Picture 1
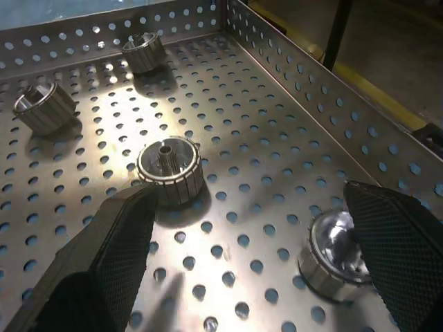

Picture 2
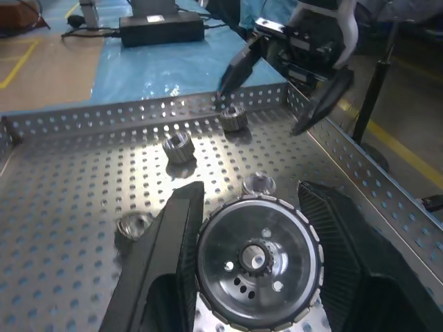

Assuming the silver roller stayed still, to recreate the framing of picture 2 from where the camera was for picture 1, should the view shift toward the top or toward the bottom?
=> toward the top
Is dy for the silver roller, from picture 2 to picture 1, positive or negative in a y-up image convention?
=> positive
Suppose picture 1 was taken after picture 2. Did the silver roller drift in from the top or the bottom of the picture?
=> the bottom
